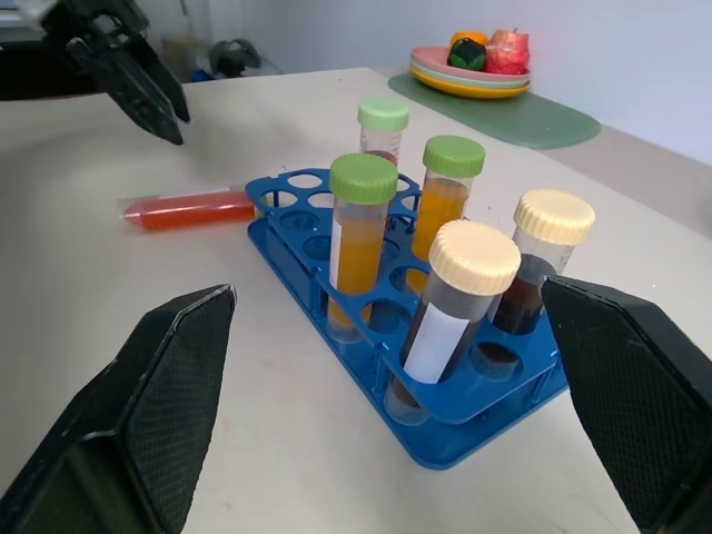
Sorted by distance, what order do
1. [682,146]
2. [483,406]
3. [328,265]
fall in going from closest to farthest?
[483,406] → [328,265] → [682,146]

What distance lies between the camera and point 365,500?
0.677ft

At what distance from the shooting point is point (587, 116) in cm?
68.3

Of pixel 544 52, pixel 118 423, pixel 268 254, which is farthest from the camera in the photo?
pixel 544 52

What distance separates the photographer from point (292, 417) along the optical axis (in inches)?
9.33

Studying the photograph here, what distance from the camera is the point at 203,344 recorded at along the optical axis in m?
0.081

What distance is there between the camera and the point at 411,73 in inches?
30.67

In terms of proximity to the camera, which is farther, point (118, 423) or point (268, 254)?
point (268, 254)

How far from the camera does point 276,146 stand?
50.4 centimetres

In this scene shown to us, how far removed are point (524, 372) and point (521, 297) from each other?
1.47 inches

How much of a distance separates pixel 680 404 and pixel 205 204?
1.165 ft

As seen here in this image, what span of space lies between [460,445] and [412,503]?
0.128ft

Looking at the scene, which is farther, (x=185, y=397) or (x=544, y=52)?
(x=544, y=52)

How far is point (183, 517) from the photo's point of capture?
7.0cm

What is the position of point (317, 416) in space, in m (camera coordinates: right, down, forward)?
(-0.018, 0.083, 0.239)

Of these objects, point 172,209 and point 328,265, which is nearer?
point 328,265

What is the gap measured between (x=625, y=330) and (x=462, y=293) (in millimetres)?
102

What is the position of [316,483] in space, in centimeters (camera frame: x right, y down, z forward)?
(-1.6, 10.5, 21.0)

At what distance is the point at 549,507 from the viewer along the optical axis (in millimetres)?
211

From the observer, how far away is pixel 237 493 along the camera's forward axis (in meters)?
0.204

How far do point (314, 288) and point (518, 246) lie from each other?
125 mm

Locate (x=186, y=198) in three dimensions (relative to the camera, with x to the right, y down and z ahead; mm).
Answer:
(-137, -56, 366)

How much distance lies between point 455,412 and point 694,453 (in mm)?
144
